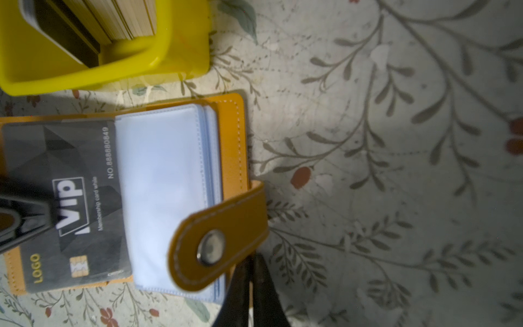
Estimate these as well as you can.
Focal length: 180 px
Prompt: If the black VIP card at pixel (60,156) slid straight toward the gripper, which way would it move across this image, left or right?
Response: right

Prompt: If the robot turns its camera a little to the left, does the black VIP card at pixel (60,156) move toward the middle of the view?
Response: yes

